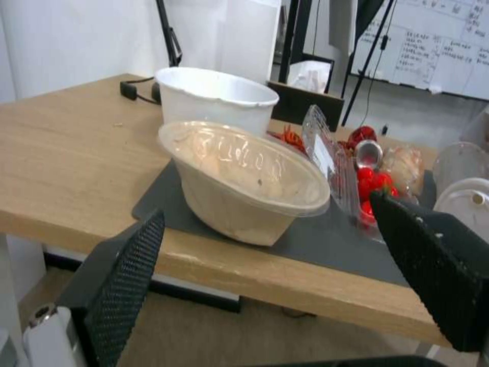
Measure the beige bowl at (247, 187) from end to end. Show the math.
Physical size ≈ 13.6 cm
Endpoints: (175, 160), (318, 214)
Apparent size = √((318 − 175)² + (214 − 160)²) = 153 px
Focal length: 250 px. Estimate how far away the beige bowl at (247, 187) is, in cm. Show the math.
Distance = focal length × physical size ÷ apparent size = 250 × 13.6 ÷ 153 = 22.2 cm
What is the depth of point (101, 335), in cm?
7.1
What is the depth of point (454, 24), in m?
2.166
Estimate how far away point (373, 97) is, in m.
2.652
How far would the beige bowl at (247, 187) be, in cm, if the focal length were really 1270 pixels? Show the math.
Distance = focal length × physical size ÷ apparent size = 1270 × 13.6 ÷ 153 = 112.9 cm
